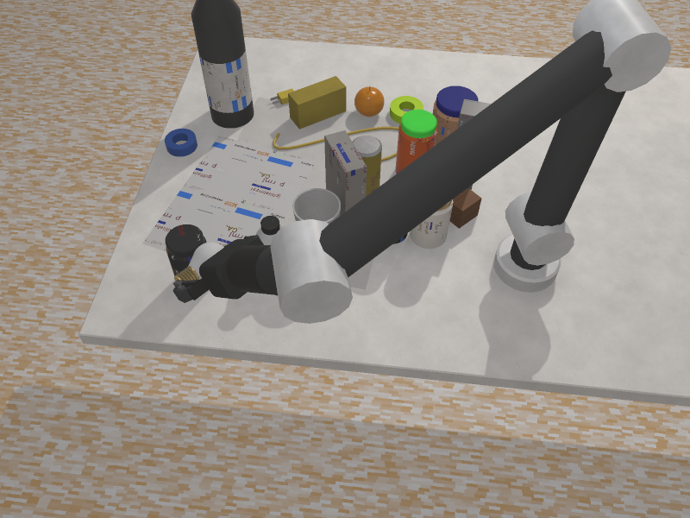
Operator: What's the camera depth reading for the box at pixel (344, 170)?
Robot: 1.065 m
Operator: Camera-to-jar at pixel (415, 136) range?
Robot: 1.177 m
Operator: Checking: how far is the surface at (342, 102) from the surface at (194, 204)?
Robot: 0.374 m
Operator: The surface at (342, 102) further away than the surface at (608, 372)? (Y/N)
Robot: Y
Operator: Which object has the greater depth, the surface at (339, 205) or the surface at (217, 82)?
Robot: the surface at (217, 82)
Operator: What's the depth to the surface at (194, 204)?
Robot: 1.238 m
